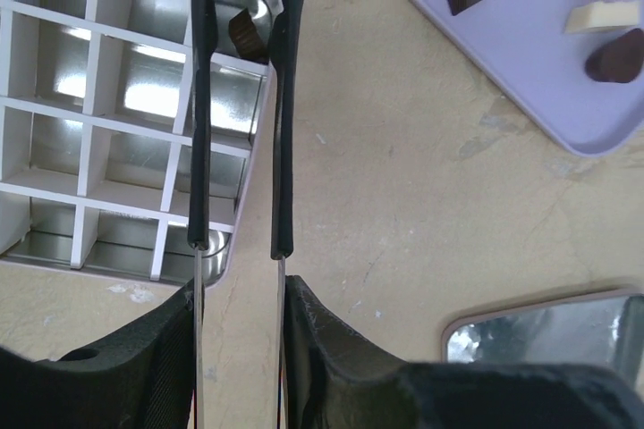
Identify whether the lilac tray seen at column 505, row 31 is left or right of the gripper in the image.
(1) right (2) left
1

Report the distance the lilac tray lies ahead of the fingertips along the gripper's heading.
(1) 186 millimetres (2) 264 millimetres (3) 376 millimetres
1

